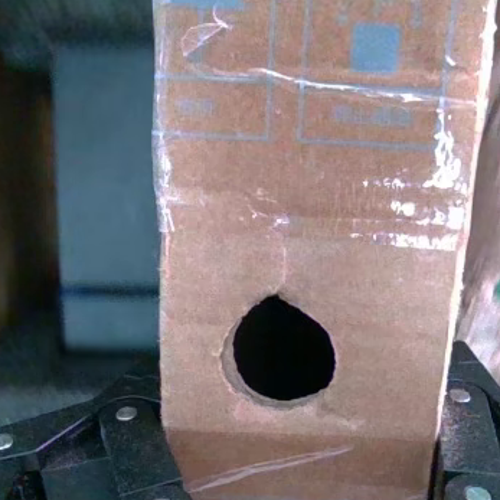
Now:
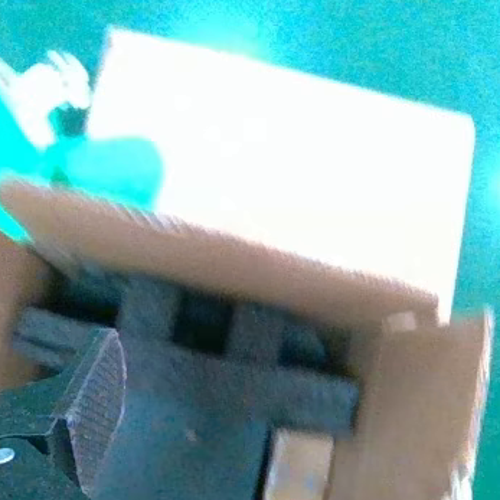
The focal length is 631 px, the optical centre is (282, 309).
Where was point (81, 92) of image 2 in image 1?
out of view
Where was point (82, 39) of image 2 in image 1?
out of view
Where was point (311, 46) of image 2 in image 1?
out of view
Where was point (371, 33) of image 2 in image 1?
out of view
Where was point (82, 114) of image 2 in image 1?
out of view
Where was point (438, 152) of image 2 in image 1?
out of view
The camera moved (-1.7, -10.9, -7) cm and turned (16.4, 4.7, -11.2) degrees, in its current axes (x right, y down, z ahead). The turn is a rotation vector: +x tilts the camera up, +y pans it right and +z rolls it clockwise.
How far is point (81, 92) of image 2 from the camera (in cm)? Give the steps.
Same point in image 1: out of view, so can't triangulate
Depth ≈ 45.9 cm
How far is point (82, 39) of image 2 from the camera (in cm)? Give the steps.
Same point in image 1: out of view, so can't triangulate
Depth ≈ 45.9 cm
